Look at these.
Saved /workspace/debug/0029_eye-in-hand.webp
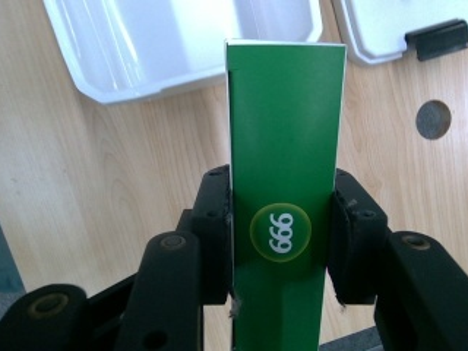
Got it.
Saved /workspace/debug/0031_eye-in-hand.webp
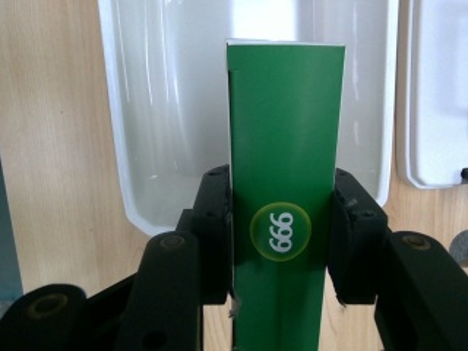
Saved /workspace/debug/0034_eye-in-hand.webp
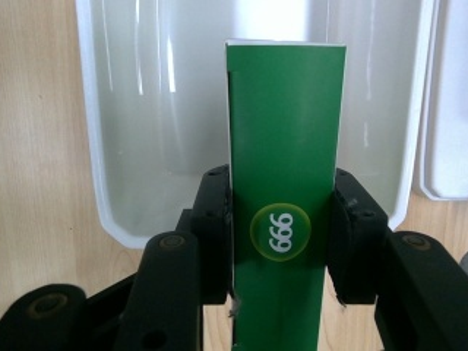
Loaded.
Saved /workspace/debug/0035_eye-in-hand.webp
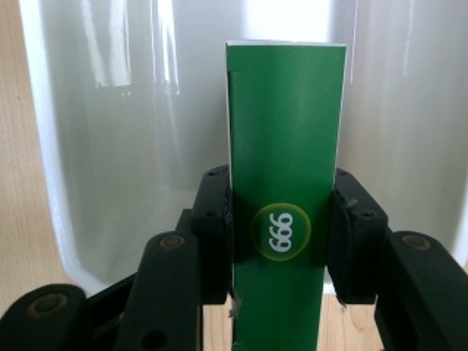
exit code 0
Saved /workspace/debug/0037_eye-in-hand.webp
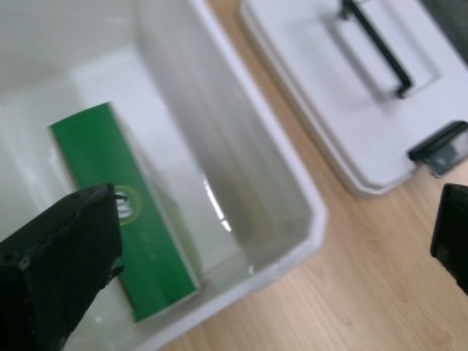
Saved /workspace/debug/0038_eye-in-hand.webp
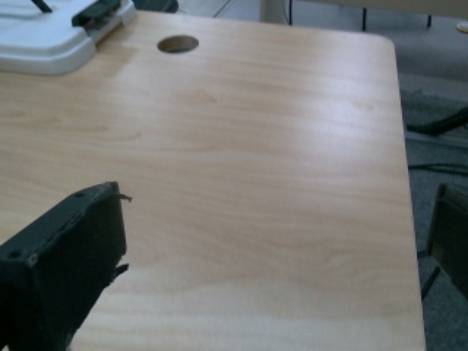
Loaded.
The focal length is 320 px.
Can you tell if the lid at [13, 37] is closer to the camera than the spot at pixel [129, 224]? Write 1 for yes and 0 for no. 0
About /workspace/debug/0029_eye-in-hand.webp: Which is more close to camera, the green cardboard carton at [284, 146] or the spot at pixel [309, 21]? the green cardboard carton at [284, 146]
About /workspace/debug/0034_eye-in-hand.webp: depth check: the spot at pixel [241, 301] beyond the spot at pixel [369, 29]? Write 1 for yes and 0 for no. 0
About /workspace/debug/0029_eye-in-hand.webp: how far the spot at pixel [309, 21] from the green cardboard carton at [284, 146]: 18.3 cm
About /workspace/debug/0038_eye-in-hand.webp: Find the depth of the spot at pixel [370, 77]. 32.1 cm
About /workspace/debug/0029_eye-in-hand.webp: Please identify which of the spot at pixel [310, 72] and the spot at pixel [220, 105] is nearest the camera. the spot at pixel [310, 72]
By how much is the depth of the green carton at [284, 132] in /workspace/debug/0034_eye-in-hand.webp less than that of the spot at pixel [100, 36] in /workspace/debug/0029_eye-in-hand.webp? 24.4 cm
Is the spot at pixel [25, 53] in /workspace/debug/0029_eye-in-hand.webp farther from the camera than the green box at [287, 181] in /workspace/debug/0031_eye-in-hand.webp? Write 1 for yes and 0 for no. 1
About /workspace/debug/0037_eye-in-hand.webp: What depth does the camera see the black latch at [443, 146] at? 28.1 cm
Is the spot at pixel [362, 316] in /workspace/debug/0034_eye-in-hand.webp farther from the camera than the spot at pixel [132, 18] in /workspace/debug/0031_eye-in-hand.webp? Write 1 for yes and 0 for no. 1
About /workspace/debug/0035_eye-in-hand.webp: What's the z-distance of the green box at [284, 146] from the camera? 8.3 cm
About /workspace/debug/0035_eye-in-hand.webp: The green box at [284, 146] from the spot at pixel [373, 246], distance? 3.3 cm
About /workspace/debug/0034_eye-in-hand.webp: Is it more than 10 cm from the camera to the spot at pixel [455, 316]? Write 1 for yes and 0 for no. 0
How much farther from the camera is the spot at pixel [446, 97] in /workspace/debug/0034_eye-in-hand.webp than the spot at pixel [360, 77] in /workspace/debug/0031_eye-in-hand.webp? 4.2 cm
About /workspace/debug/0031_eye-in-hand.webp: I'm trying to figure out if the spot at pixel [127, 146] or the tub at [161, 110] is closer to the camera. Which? the spot at pixel [127, 146]
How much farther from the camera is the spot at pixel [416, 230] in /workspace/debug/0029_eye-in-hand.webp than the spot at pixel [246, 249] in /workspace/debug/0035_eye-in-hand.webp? 31.0 cm
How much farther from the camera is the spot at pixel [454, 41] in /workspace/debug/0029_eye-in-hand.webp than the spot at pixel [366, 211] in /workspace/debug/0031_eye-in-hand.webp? 25.3 cm
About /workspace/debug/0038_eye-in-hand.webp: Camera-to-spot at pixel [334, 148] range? 25.2 cm
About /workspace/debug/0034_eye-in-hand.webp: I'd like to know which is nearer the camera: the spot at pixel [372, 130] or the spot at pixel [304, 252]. the spot at pixel [304, 252]
